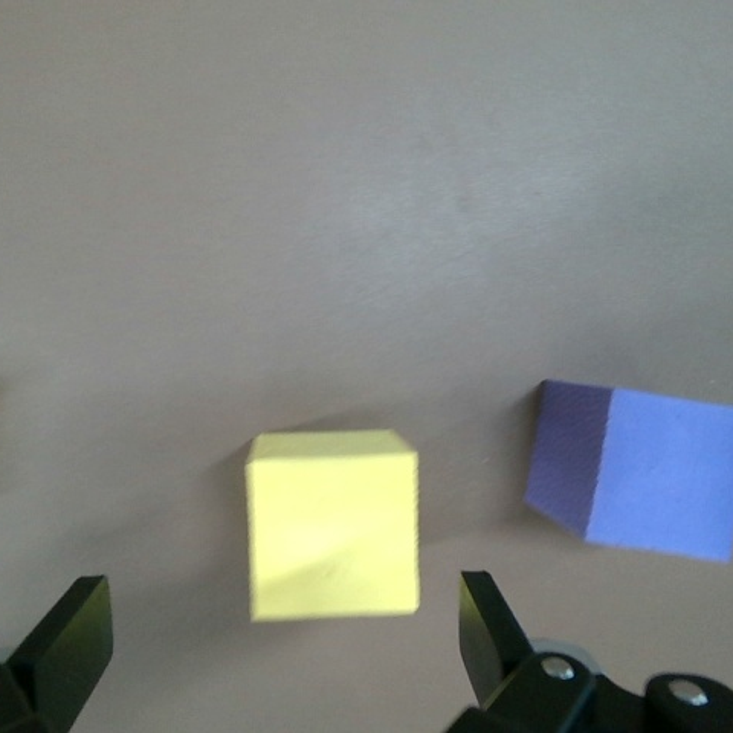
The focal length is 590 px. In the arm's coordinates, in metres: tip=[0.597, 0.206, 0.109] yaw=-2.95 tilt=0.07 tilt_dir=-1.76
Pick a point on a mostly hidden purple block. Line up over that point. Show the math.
Mostly hidden purple block: at (640, 466)
Spot straight below the gripper: (289, 525)
Gap right in the image ~ 0.132 m
Gap up in the image ~ 0.018 m
Image right, in the arm's axes = (cos(yaw), sin(yaw)) = (cos(-2.95), sin(-2.95)) = (-0.982, -0.190)
Image up, in the arm's axes = (-sin(yaw), cos(yaw)) = (0.190, -0.982)
Move = gap right * image right + gap up * image up = 0.132 * (-0.982, -0.190) + 0.018 * (0.190, -0.982) = (-0.126, -0.043) m
Target = tip + move = (0.597, 0.206) + (-0.126, -0.043) = (0.471, 0.163) m
Distance to move = sqrt((-0.126)**2 + (-0.043)**2) = 0.133 m
Lined up already (within 0.02 m)? 0.133 >= 0.02, so no
